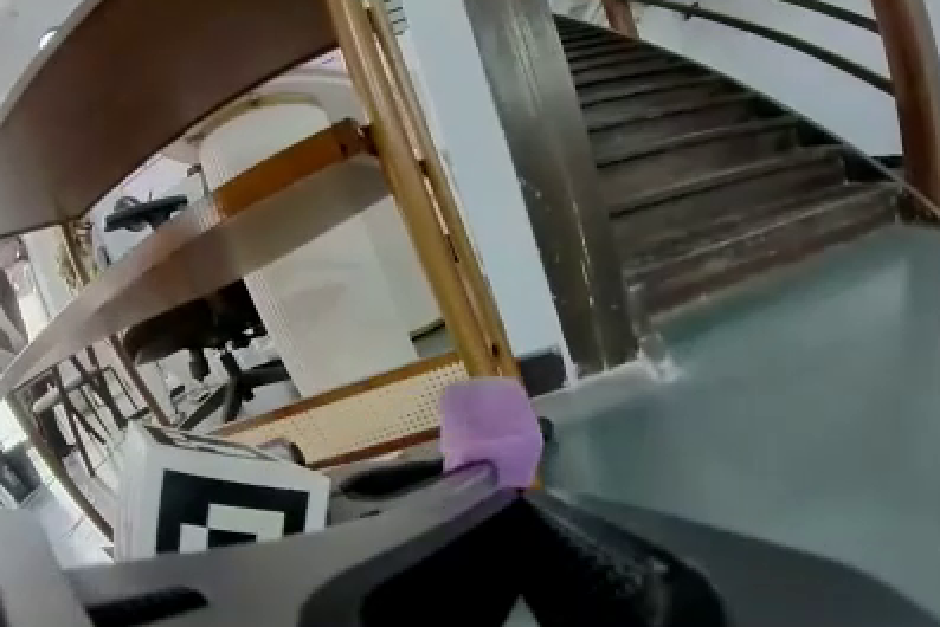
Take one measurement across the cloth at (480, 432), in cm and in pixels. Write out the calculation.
Physical span ~ 6.7 cm
Endpoints: (441, 432), (541, 432)
Span in the image = 541 - 441 = 100 px
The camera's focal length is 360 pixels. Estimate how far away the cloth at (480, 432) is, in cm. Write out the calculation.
Depth = focal length * physical span / span in the image = 360 * 6.7 / 100 = 24.1 cm
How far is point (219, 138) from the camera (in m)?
0.488
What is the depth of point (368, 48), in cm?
18.1
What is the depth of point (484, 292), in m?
0.473
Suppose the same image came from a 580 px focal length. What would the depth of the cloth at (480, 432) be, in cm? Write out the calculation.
Depth = focal length * physical span / span in the image = 580 * 6.7 / 100 = 38.9 cm
